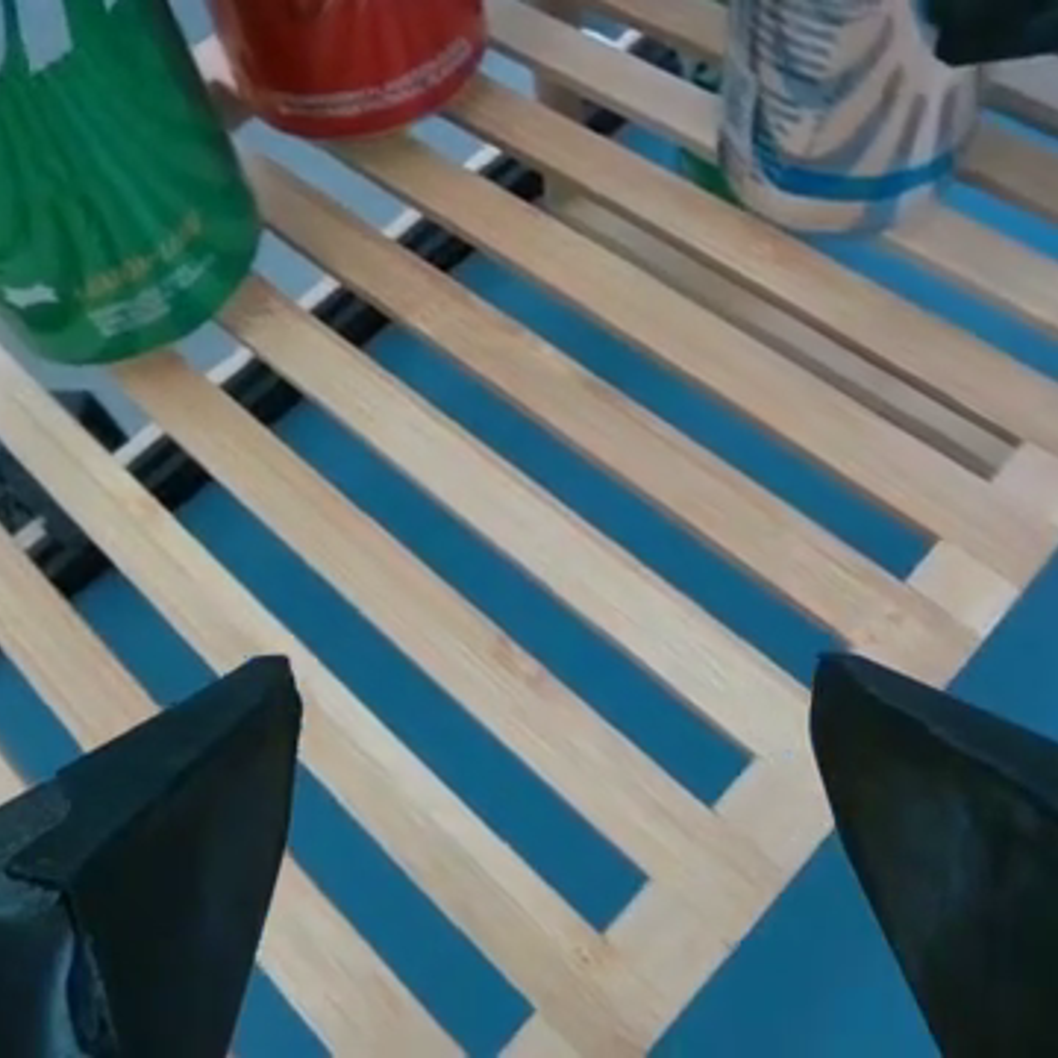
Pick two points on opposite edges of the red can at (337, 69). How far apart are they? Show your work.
True size: about 5.6 cm
Opposite edges: (233, 69), (474, 69)
Apparent size = 474 - 233 = 241 px
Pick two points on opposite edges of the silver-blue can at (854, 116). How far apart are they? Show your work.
True size: about 5.1 cm
Opposite edges: (724, 116), (977, 116)
Apparent size = 977 - 724 = 253 px
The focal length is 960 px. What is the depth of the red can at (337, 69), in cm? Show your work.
Distance = focal length * true size / apparent size = 960 * 5.6 / 241 = 22.3 cm
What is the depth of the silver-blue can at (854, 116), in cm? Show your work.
Distance = focal length * true size / apparent size = 960 * 5.1 / 253 = 19.4 cm
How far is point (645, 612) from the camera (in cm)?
17.2
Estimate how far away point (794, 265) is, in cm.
20.5
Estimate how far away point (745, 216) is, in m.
0.21
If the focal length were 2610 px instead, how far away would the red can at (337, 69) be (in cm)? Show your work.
Distance = focal length * true size / apparent size = 2610 * 5.6 / 241 = 60.6 cm
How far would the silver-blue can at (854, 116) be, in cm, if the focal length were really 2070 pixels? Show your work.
Distance = focal length * true size / apparent size = 2070 * 5.1 / 253 = 41.7 cm
